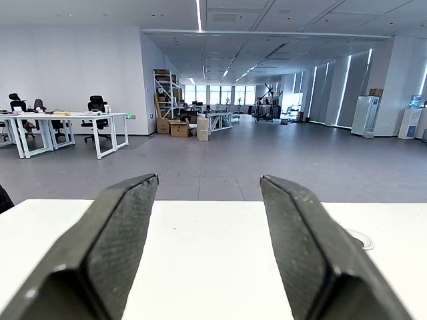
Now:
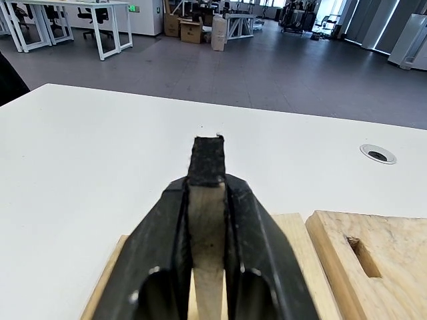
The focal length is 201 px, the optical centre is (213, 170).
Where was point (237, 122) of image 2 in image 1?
[211, 219]
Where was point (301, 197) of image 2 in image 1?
[279, 310]
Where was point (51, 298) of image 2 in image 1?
out of view
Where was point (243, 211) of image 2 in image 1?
on the gripper
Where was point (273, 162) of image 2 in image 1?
[248, 264]
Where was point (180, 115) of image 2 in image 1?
[154, 218]
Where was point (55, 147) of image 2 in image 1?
[15, 275]
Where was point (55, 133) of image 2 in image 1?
[21, 256]
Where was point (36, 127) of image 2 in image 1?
[3, 252]
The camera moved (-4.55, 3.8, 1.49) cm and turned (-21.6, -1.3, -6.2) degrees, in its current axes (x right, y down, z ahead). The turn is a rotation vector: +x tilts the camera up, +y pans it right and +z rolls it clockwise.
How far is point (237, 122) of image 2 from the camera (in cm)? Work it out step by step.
Same point in image 1: (211, 219)
Lens distortion: small
Without the rotation = (211, 219) rotated by (21.6, 1.3, 6.2) degrees = (215, 142)
Shift in x = 215 − 237 = -22 px
Pixels from centre = 215 − 213 = 2 px
Depth = (focal length × move right − pixels from centre × move ahead) / shift = (201 × (-4.55) − 2 × 1.49) / (-22) = (-914.55 − 2.98) / (-22) = -917.53 / (-22) = 41.7 cm
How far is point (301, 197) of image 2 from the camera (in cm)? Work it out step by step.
Same point in image 1: (279, 310)
Lens distortion: small
Without the rotation = (279, 310) rotated by (21.6, 1.3, 6.2) degrees = (264, 223)
Shift in x = 264 − 301 = -37 px
Pixels from centre = 264 − 213 = 51 px
Depth = (focal length × move right − pixels from centre × move ahead) / shift = (201 × (-4.55) − 51 × 1.49) / (-37) = (-914.55 − 75.99) / (-37) = -990.54 / (-37) = 26.8 cm
